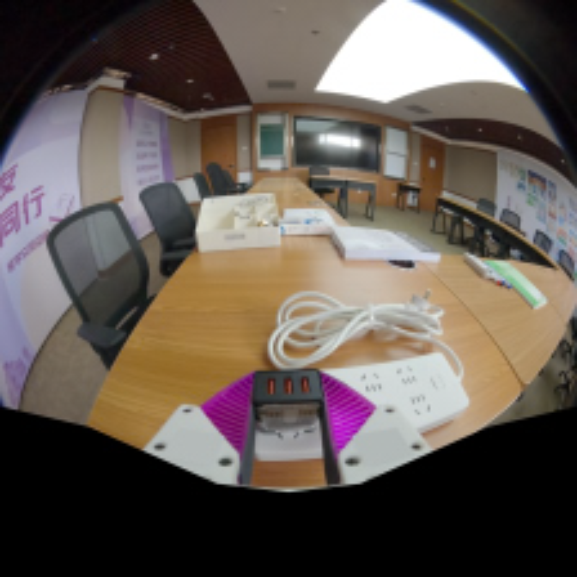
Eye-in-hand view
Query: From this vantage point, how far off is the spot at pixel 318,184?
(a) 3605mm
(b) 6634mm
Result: (a) 3605mm
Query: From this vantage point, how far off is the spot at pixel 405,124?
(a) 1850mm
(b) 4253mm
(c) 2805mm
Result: (b) 4253mm
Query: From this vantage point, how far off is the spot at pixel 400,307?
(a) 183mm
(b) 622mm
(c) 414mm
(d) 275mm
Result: (d) 275mm
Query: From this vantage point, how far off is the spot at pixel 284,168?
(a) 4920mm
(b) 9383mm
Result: (a) 4920mm
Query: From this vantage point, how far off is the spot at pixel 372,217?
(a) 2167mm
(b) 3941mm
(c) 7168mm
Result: (b) 3941mm
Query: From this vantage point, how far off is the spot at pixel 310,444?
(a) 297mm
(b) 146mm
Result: (b) 146mm
